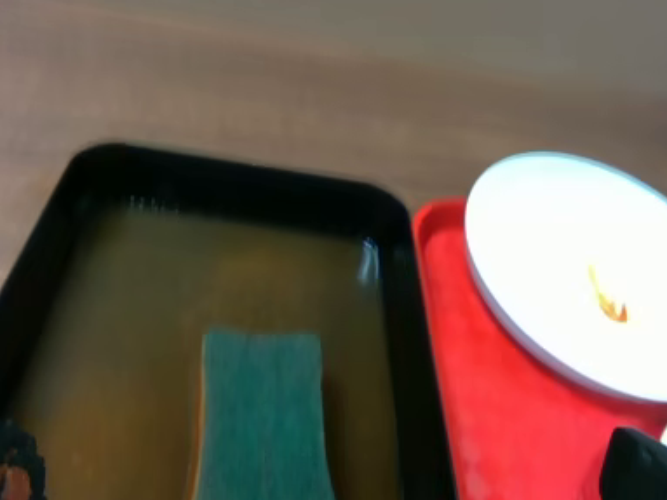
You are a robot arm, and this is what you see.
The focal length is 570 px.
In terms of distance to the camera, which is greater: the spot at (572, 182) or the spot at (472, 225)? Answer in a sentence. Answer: Depth comparison of the spot at (572, 182) and the spot at (472, 225): the farther is the spot at (572, 182).
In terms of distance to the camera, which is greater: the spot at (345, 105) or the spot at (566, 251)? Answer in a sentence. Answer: Depth comparison of the spot at (345, 105) and the spot at (566, 251): the farther is the spot at (345, 105).
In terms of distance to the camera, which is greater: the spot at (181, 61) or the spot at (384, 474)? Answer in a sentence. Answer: Depth comparison of the spot at (181, 61) and the spot at (384, 474): the farther is the spot at (181, 61).
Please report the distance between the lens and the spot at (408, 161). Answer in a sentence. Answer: The distance from the camera to the spot at (408, 161) is 43.7 cm.
